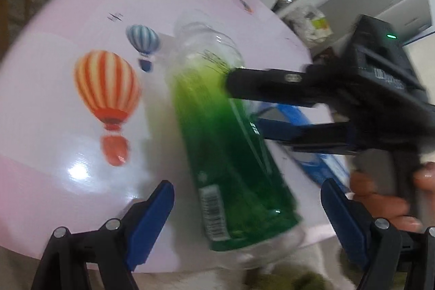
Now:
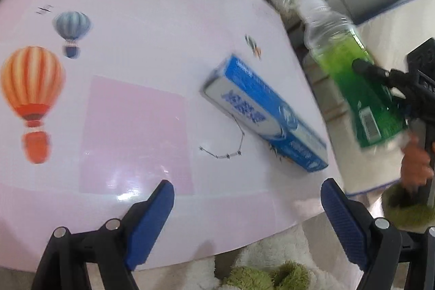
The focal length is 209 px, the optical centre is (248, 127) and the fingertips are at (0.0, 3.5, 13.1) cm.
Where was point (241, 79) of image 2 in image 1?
[287, 110]
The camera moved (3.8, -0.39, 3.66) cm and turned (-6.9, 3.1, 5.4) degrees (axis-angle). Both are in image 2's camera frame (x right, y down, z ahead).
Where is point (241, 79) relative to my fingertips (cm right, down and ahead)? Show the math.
In image 1: (287, 110)
Lens distortion: small
With the camera's turn undone = (287, 110) rotated by (6.9, -3.1, -5.4) degrees = (273, 81)
Disparity in x = 273 - 241 = 32 px
Pixels from centre = 273 - 248 = 25 px
Depth = (focal length * move right - pixels from centre * move ahead) / disparity = (209 * 3.8 - 25 * 3.66) / 32 = (794.2 - 91.5) / 32 = 702.7 / 32 = 22.0 cm
Right of the camera = (x - centre x) * depth / focal length = (241 - 248) * 22.0 / 209 = -0.7 cm
Down from the camera = (y - centre y) * depth / focal length = (79 - 127) * 22.0 / 209 = -5.1 cm
Offset = (right, down, depth) - fingertips = (-0.7, -5.1, 22.0) - (0.0, 3.5, 13.1) = (-0.7, -8.6, 8.9) cm
Would closing now pinch that exact spot? no
